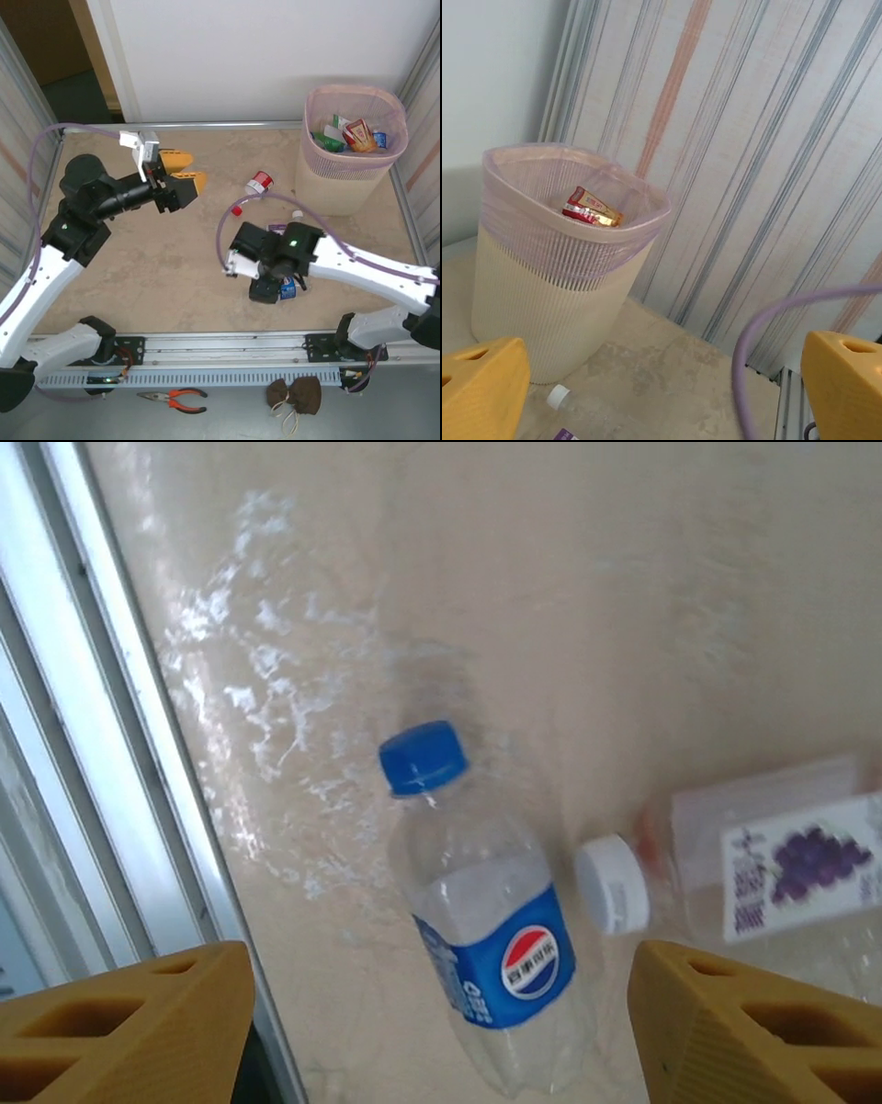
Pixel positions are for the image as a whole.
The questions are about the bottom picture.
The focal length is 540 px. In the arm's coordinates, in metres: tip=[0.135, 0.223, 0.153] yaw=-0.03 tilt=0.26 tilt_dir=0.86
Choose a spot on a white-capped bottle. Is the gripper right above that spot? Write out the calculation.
White-capped bottle: at (785, 871)
Spot straight below the gripper: (395, 789)
Gap right in the image ≈ 0.155 m
Gap up in the image ≈ -0.039 m
Image right, in the arm's axes = (cos(yaw), sin(yaw)) = (cos(-0.03), sin(-0.03)) = (1.000, -0.030)
Image up, in the arm's axes = (-sin(yaw), cos(yaw)) = (0.030, 1.000)
Move = gap right × image right + gap up × image up = 0.155 × (1.000, -0.030) + (-0.039) × (0.030, 1.000) = (0.154, -0.044) m
Goal = tip + move = (0.135, 0.223) + (0.154, -0.044) = (0.289, 0.179) m
Distance to move = √(0.154² + (-0.044)²) = 0.160 m
Lined up (within 0.02 m)? 0.160 ≥ 0.02, so no
